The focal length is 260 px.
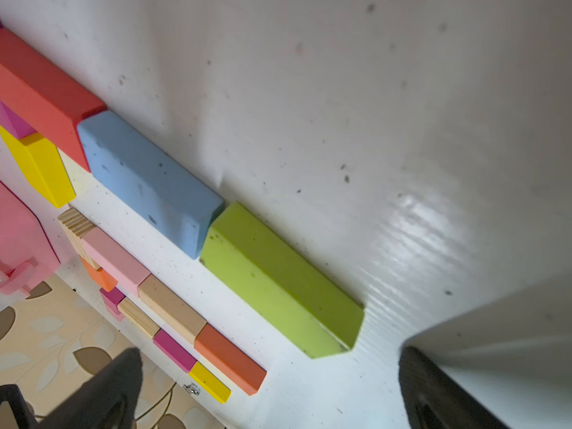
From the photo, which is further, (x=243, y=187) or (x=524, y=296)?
(x=243, y=187)

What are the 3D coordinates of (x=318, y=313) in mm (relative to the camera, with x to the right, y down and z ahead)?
(10, 30, 87)

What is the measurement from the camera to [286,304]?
0.090 m

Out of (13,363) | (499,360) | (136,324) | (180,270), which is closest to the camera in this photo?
(499,360)

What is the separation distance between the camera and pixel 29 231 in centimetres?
34.3

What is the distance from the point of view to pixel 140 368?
94mm

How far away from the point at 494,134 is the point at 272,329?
0.127 m

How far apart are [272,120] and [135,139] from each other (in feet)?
0.199

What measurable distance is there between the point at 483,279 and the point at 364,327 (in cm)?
4.6

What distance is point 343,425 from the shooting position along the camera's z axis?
17.2 centimetres

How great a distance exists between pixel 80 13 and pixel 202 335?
18.1cm

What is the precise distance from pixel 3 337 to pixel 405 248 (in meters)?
1.064

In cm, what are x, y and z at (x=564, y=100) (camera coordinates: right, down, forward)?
(4.3, -1.6, 4.4)

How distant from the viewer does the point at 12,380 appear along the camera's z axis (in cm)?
64.3

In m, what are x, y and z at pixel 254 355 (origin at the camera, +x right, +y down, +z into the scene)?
(-0.022, 0.091, 0.181)

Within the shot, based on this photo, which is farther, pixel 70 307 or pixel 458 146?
pixel 70 307

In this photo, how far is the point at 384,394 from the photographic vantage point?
12.3 cm

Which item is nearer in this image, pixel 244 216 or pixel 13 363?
pixel 244 216

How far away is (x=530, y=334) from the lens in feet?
0.231

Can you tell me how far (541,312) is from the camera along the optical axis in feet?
0.216

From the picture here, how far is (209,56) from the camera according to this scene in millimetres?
65

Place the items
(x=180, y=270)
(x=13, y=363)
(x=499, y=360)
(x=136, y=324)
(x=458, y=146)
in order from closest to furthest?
1. (x=458, y=146)
2. (x=499, y=360)
3. (x=180, y=270)
4. (x=136, y=324)
5. (x=13, y=363)

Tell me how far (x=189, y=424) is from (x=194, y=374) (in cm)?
59.0
